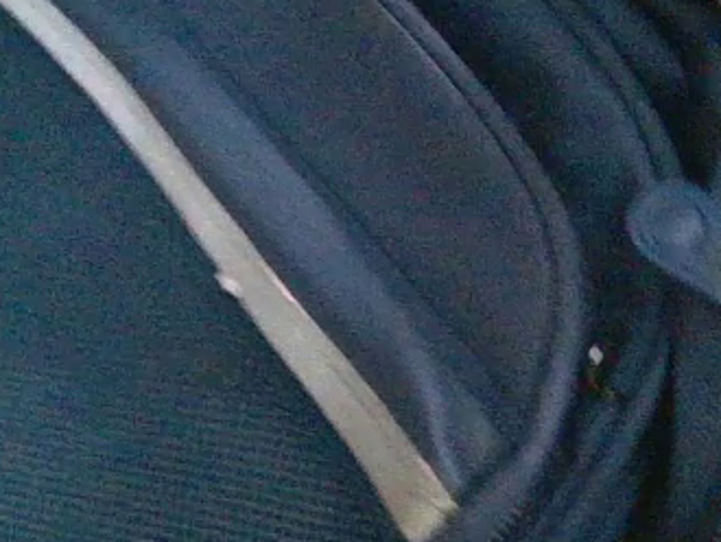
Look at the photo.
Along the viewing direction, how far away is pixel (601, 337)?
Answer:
138 mm
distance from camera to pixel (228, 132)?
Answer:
166 mm
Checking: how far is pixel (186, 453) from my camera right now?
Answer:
150 mm
